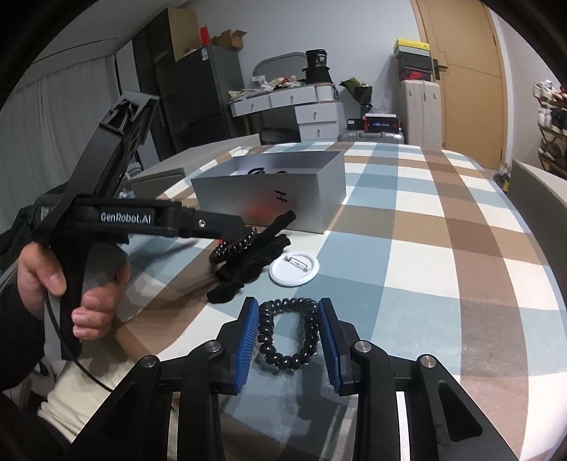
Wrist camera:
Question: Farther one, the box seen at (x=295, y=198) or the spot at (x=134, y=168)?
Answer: spot at (x=134, y=168)

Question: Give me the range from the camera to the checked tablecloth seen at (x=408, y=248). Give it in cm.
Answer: 18.0

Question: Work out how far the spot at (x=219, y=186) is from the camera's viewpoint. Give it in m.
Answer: 0.259

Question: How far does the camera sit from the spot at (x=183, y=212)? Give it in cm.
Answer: 12.2

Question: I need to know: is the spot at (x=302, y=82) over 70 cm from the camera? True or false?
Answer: true

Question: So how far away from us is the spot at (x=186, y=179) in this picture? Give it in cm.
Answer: 50.5

